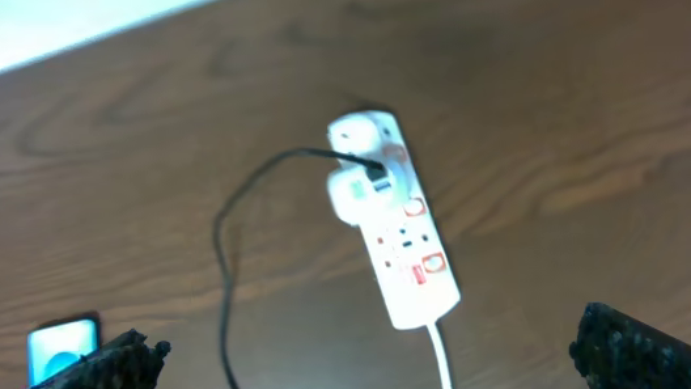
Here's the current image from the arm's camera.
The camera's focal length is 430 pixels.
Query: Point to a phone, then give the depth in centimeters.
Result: column 63, row 346, 42.2cm
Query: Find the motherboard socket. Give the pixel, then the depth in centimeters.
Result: Motherboard socket not visible
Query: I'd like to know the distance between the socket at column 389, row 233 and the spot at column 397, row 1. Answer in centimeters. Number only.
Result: 26.2
